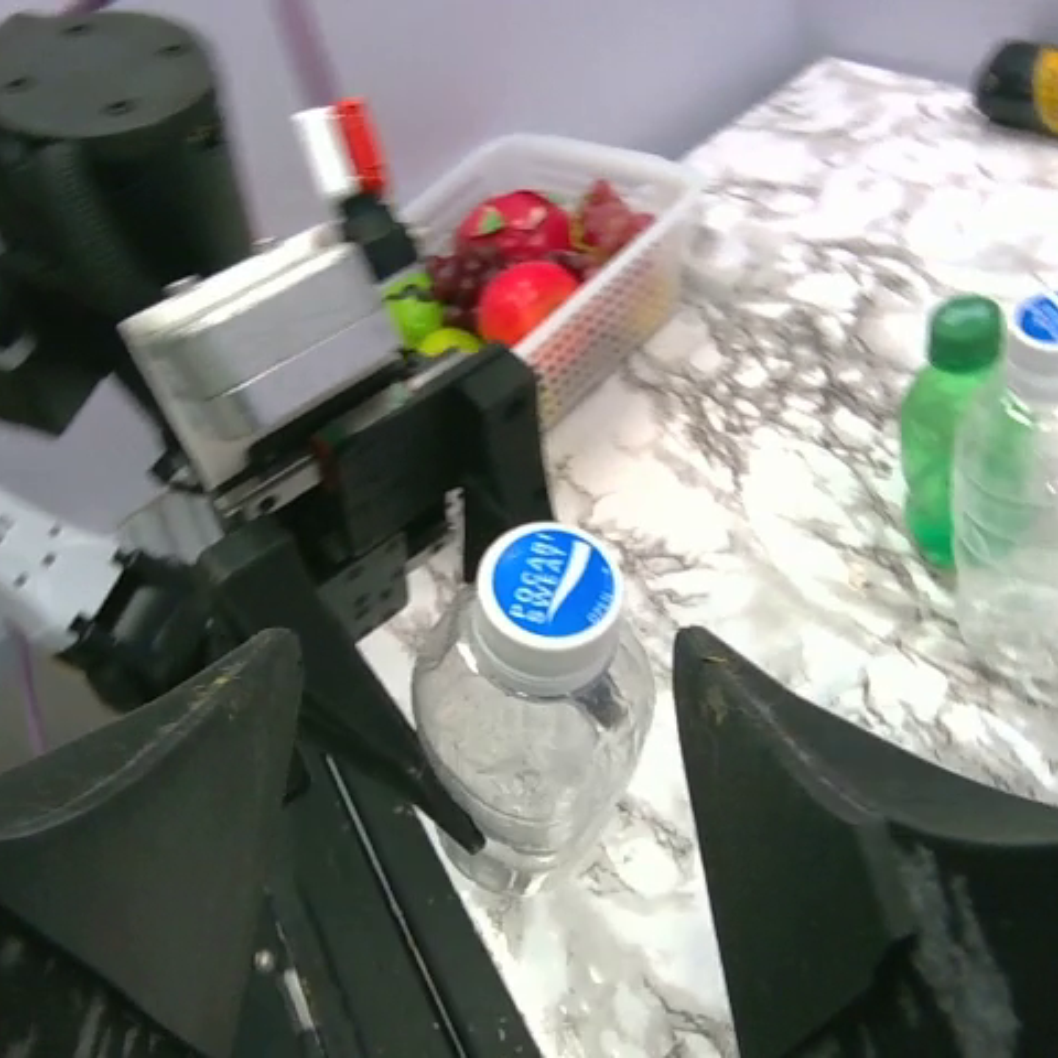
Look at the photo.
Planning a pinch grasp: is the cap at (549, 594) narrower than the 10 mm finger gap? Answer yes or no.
no
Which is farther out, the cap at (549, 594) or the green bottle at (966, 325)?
the green bottle
